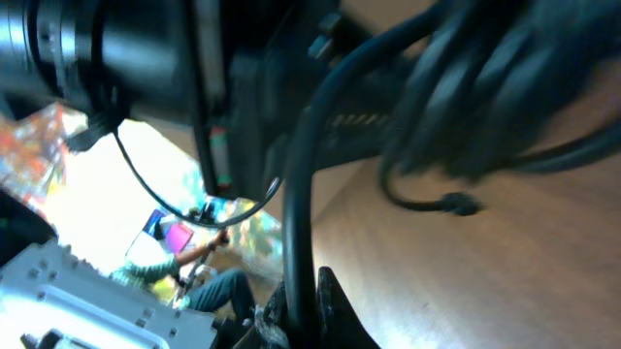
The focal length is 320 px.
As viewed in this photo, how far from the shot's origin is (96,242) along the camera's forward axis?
225.8cm

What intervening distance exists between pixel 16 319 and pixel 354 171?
710mm

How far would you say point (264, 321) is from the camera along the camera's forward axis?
0.06 metres

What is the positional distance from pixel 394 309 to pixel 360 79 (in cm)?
36.3

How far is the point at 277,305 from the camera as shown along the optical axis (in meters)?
0.07

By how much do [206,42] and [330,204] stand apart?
779mm

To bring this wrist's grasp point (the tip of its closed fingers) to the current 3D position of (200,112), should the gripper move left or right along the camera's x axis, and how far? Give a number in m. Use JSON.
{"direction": "left", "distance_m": 0.036}

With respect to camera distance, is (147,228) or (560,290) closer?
(560,290)

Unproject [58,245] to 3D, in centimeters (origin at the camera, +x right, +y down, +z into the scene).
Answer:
(-24.1, 7.0, 30.2)

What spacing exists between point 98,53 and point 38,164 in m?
2.82

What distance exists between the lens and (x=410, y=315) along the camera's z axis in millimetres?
360

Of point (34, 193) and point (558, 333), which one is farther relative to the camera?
point (34, 193)

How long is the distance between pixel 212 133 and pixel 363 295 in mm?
415

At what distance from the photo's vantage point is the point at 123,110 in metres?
0.12

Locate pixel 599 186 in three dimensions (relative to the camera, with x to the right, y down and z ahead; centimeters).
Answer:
(25.5, 1.2, 27.4)

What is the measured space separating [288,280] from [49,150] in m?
2.86

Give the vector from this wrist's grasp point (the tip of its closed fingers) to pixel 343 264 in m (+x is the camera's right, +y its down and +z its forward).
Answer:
(0.066, 0.130, 0.475)

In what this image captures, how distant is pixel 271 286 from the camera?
7.849 ft

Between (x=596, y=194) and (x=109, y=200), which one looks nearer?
(x=596, y=194)

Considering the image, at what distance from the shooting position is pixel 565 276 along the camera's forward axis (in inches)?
9.85

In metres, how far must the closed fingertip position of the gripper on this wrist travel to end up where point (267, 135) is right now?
0.05

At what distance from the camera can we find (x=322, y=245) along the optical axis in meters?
0.71

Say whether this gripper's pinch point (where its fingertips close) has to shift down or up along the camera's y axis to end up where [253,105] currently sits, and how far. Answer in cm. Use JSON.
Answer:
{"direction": "up", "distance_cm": 5.6}

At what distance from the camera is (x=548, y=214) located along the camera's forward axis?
0.30 meters

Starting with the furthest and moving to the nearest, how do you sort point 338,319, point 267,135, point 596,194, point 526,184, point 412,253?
point 412,253 > point 526,184 > point 596,194 > point 267,135 > point 338,319

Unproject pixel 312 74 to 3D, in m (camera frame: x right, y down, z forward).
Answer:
(0.002, -0.030, 0.095)

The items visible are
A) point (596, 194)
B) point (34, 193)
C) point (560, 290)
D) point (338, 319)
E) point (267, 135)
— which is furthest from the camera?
point (34, 193)
